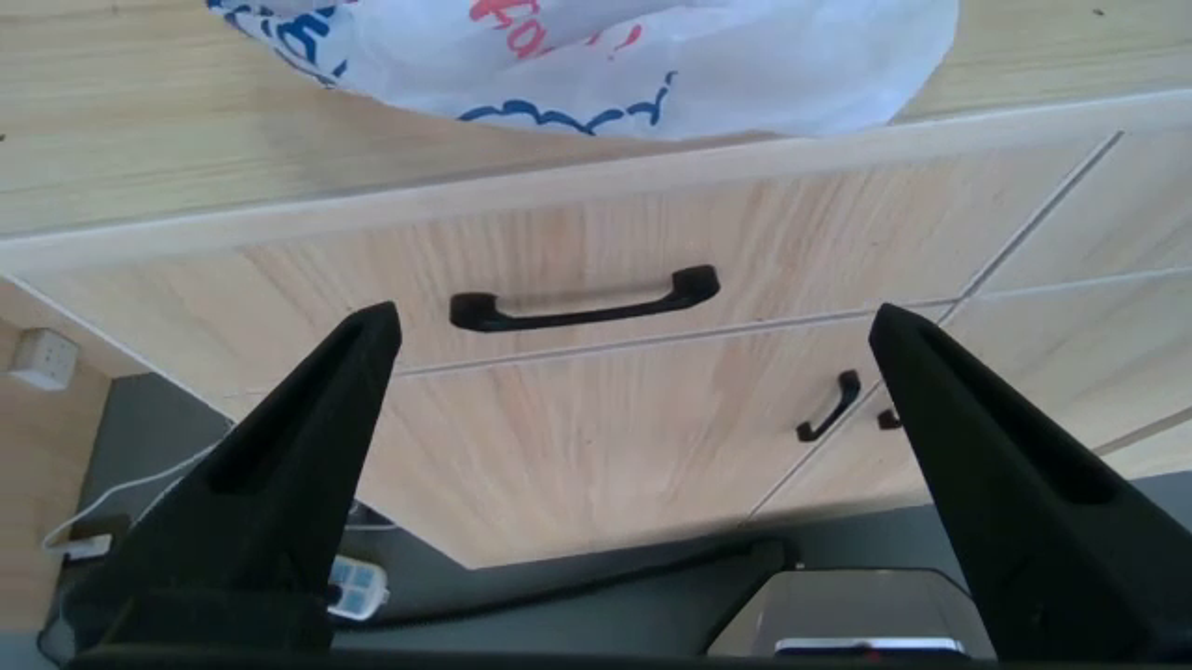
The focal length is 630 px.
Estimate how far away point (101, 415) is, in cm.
109.5
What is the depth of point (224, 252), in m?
0.242
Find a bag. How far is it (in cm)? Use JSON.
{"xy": [626, 67], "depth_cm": 17.6}
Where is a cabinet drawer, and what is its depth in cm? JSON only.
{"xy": [822, 242], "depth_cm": 29.5}
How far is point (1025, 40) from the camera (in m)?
0.249
